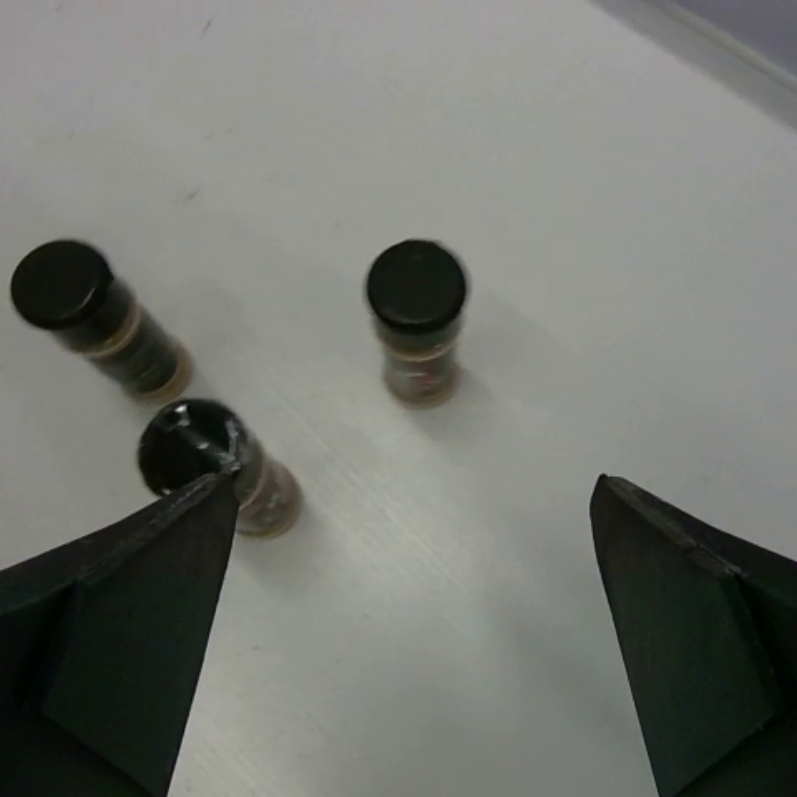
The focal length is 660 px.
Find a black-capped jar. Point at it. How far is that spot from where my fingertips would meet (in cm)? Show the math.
Where the fingertips would meet: at (409, 487), depth: about 14.9 cm
Black-capped jar: at (67, 291), depth: about 25.7 cm
Forward = object depth - fingertip depth = 25.7 - 14.9 = 10.8 cm
Right of the fingertips: about -13.5 cm
Down from the fingertips: about -6.2 cm
Straight-line distance = sqrt(forward^2 + right^2 + down^2) = sqrt(10.8^2 + (-13.5)^2 + (-6.2)^2) = 18.4 cm
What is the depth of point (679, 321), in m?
0.356
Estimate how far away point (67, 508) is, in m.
0.334
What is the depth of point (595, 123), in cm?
40.0
